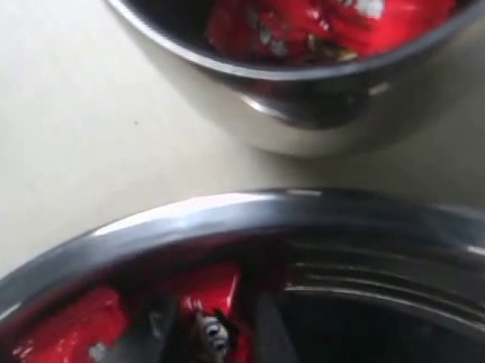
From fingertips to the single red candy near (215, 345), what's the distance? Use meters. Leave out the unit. 0.009
